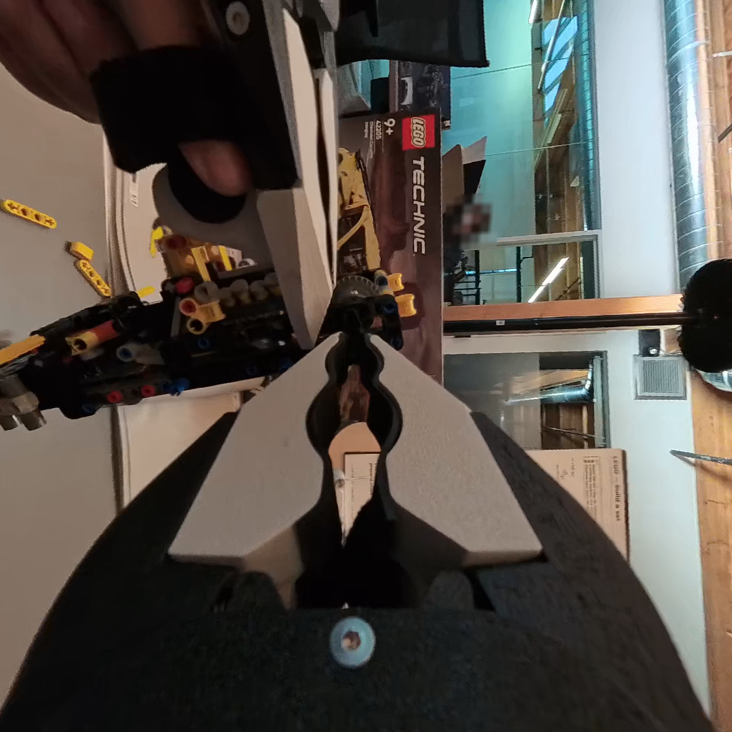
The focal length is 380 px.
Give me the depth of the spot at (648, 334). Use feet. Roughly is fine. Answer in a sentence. The image puts the spot at (648, 334) at a depth of 12 feet.
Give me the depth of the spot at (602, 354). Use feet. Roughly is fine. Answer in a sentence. The image puts the spot at (602, 354) at a depth of 12 feet.
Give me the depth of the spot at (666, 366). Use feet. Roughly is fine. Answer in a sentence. The image puts the spot at (666, 366) at a depth of 11 feet.
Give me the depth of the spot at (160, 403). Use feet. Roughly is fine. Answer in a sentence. The image puts the spot at (160, 403) at a depth of 1 foot.
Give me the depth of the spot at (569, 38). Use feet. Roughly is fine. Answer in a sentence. The image puts the spot at (569, 38) at a depth of 13 feet.
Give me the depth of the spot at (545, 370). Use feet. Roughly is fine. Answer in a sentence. The image puts the spot at (545, 370) at a depth of 13 feet.
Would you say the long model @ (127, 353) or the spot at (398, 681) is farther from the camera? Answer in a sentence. Of the long model @ (127, 353) and the spot at (398, 681), the more remote from the camera is the long model @ (127, 353).
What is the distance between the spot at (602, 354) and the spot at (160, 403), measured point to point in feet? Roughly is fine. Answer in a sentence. The spot at (602, 354) and the spot at (160, 403) sit about 14 feet from each other.
